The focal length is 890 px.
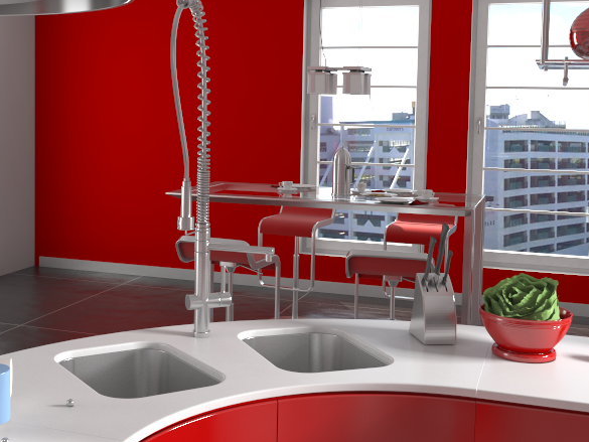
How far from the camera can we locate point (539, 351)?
2333mm

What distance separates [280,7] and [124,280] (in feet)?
8.60

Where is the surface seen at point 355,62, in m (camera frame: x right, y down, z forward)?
(0.49, -1.26, 7.14)

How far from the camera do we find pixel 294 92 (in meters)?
7.18

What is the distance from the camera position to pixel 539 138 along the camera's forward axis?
6832 mm

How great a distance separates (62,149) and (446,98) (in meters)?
3.38

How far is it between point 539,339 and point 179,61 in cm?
560

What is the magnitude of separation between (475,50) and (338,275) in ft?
6.73

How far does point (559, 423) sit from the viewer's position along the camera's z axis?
2.06m

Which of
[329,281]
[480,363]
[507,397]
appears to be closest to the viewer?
[507,397]

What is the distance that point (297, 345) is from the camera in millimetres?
2607

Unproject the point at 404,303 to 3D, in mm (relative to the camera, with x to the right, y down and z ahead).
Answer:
(834, 628, 7001)

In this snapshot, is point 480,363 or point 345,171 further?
point 345,171

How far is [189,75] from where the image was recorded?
741 centimetres

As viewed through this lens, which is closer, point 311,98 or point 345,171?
point 345,171

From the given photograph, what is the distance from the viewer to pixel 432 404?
212cm

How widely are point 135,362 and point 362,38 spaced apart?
515 centimetres

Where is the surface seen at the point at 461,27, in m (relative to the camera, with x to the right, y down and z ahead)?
(1.25, -1.46, 6.76)

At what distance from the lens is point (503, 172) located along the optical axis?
6.93 meters

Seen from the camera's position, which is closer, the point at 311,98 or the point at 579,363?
the point at 579,363

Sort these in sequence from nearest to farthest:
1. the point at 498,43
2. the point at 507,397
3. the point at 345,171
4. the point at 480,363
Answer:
1. the point at 507,397
2. the point at 480,363
3. the point at 345,171
4. the point at 498,43

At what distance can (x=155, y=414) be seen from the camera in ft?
6.06

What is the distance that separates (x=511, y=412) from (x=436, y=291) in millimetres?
471
